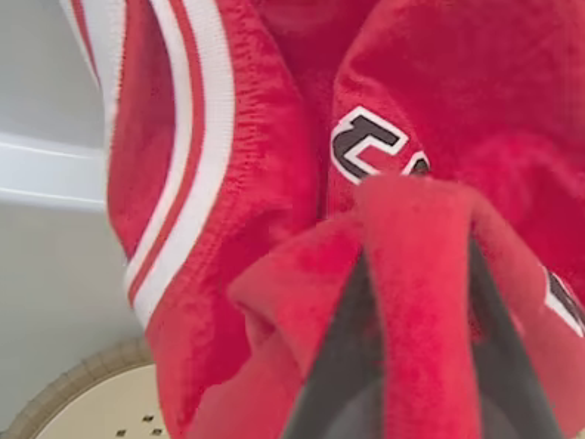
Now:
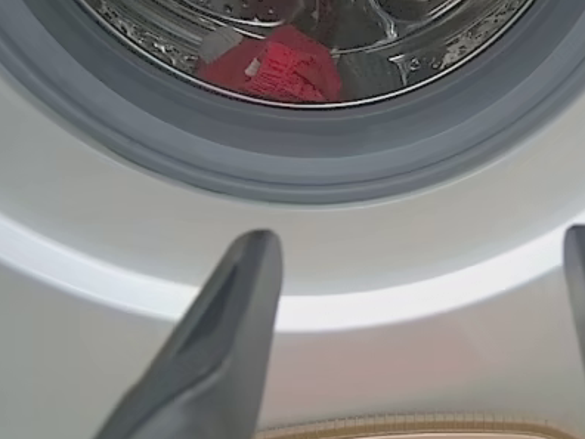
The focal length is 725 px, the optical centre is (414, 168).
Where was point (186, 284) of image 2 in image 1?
[3, 139]
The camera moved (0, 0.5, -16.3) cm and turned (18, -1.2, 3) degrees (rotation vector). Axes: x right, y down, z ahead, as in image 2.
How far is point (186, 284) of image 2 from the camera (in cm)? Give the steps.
In image 1: (3, 139)
Lens distortion: small
Without the rotation = (3, 139) rotated by (-18, 1.2, -3) degrees = (11, 393)
Parallax in x = 11 - 186 = -175 px
Pixels from centre = 11 - 414 = -403 px
Depth = (focal length * move right - pixels from centre * move ahead) / parallax = (725 * 0 - (-403) * (-16.3)) / (-175) = (0 - 6568.9) / (-175) = -6568.9 / (-175) = 37.5 cm
